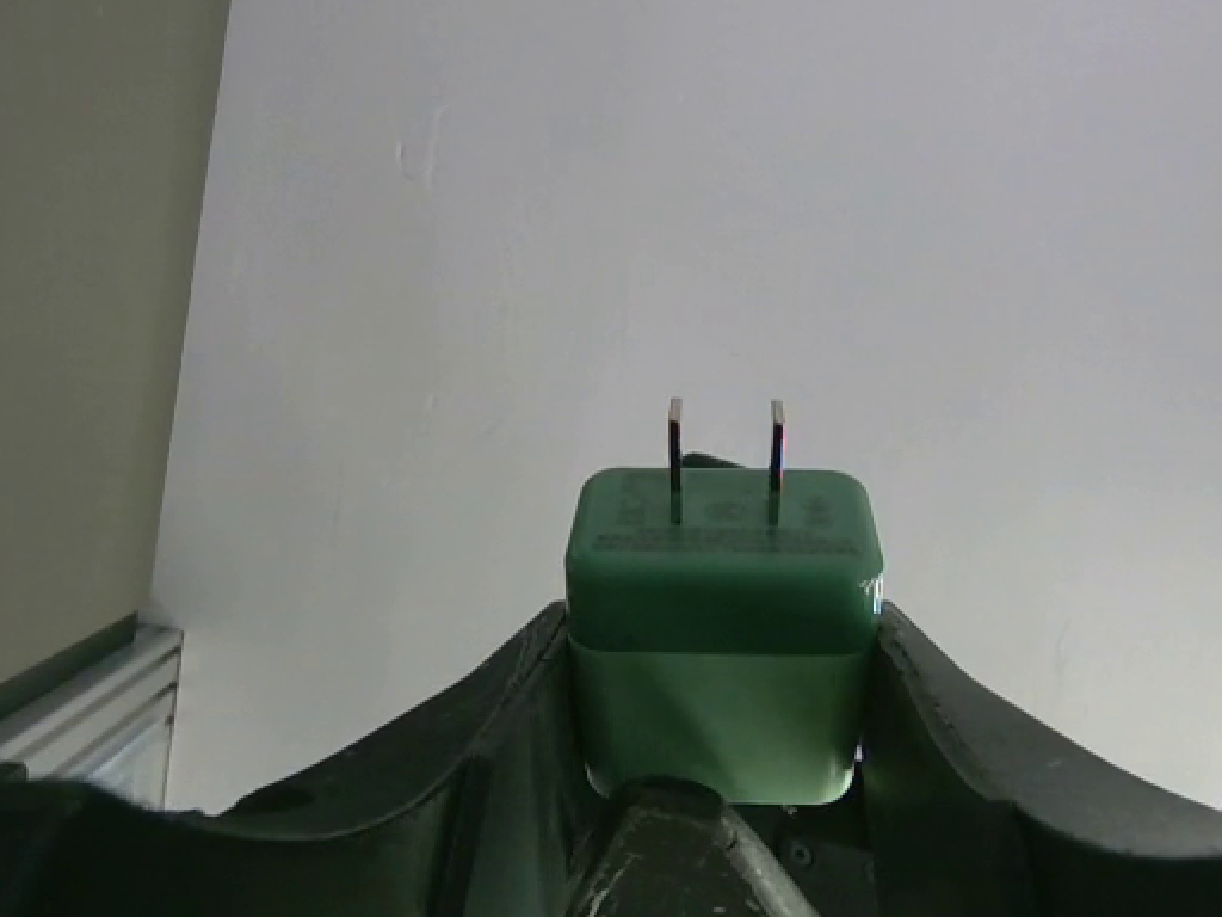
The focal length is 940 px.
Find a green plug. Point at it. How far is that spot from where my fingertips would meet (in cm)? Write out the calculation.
Where the fingertips would meet: pixel (719, 618), depth ≈ 14.9 cm
Green plug: pixel (726, 586), depth ≈ 11.3 cm
Forward = object depth - fingertip depth = 11.3 - 14.9 = -3.6 cm
Right of the fingertips ≈ 0.1 cm
Down from the fingertips ≈ -0.8 cm
Straight-line distance = √(forward² + right² + down²) = √((-3.6)² + 0.1² + (-0.8)²) = 3.7 cm
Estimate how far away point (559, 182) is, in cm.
71.2
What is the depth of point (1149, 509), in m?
0.811
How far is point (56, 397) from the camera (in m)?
0.511
